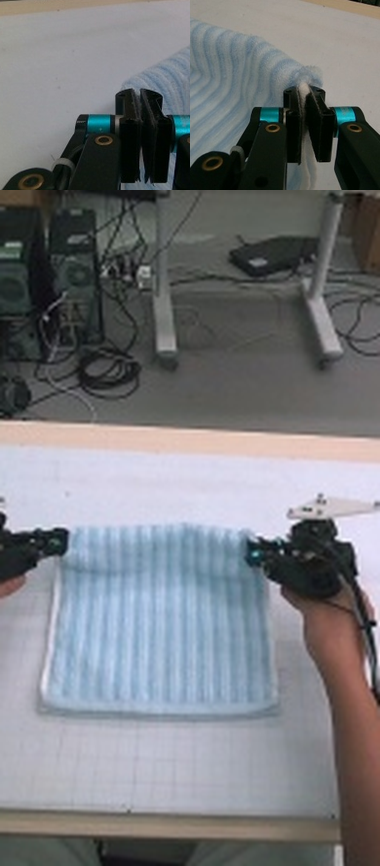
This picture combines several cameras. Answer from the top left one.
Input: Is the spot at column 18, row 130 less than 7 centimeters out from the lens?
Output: nope
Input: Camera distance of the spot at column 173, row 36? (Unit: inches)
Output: roughly 13.0 inches
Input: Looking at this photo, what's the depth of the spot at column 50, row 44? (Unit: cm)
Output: roughly 24.6 centimeters
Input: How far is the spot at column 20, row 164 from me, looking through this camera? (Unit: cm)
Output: roughly 14.5 centimeters
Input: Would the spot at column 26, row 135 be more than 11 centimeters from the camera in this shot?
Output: yep
